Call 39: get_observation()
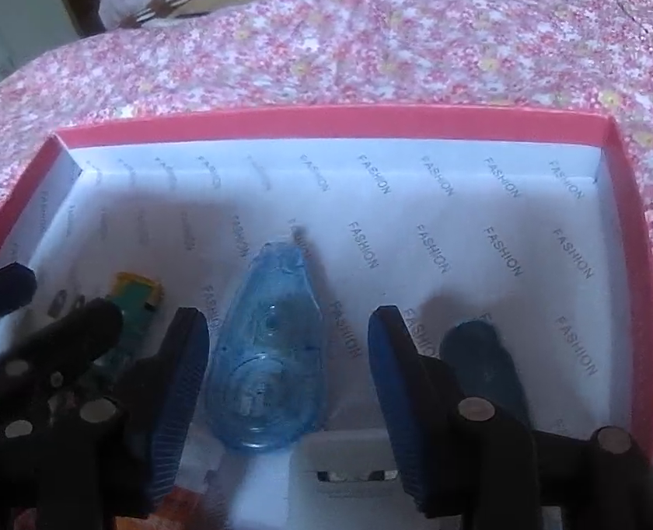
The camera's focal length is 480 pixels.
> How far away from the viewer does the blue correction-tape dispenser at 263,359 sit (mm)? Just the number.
153
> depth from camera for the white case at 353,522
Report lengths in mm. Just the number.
115
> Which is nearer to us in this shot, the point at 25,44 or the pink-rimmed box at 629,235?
pink-rimmed box at 629,235
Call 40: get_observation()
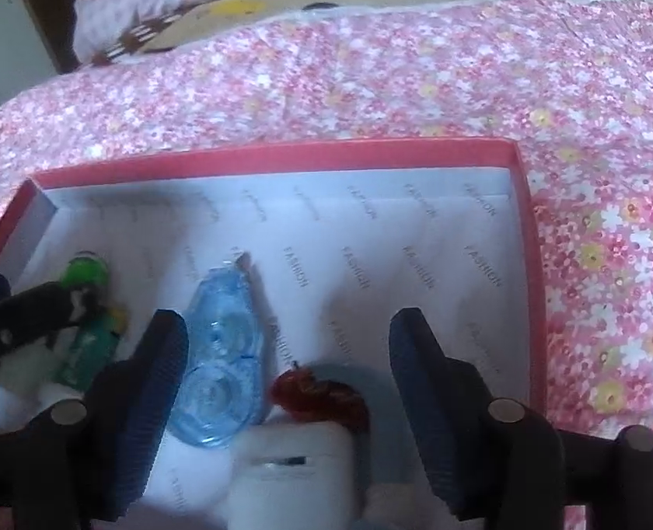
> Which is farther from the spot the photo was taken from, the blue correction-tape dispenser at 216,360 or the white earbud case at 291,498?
blue correction-tape dispenser
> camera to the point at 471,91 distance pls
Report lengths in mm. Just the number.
302
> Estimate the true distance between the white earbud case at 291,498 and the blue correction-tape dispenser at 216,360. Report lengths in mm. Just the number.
63
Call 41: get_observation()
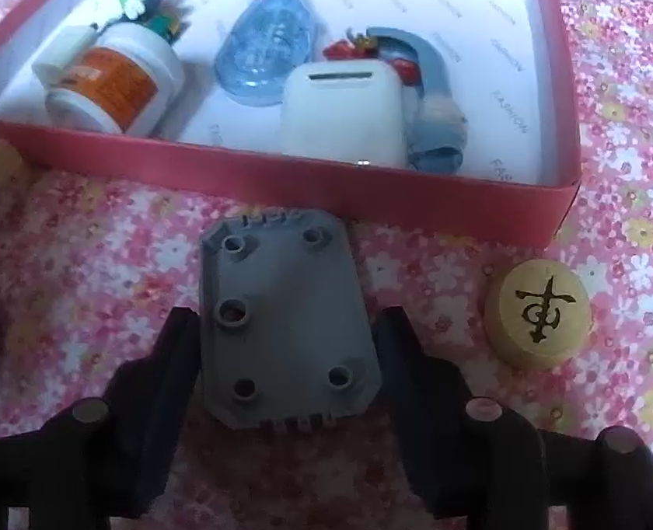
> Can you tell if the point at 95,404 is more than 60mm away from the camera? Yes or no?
Yes
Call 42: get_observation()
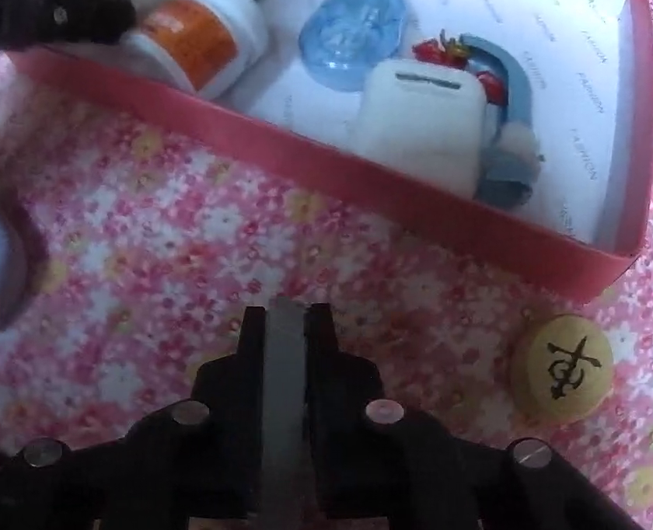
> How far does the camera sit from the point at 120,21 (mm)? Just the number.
141
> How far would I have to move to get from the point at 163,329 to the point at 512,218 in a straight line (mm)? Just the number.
102
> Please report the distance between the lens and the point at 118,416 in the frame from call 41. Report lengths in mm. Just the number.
77
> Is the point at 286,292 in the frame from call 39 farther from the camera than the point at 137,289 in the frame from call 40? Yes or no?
No
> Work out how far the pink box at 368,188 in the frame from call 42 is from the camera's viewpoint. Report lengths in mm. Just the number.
135
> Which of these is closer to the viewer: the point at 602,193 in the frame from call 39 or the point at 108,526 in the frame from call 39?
point at 108,526 in the frame from call 39
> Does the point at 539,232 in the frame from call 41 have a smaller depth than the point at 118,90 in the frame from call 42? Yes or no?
Yes
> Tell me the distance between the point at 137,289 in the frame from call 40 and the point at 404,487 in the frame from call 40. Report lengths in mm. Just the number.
156
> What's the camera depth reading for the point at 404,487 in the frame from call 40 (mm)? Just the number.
133
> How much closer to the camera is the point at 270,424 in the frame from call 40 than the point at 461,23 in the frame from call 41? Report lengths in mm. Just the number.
36
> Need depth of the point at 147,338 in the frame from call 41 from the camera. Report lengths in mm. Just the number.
138
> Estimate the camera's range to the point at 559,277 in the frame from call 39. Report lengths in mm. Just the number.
155
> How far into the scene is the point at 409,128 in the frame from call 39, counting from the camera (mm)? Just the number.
181
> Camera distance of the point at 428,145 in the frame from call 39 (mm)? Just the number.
184
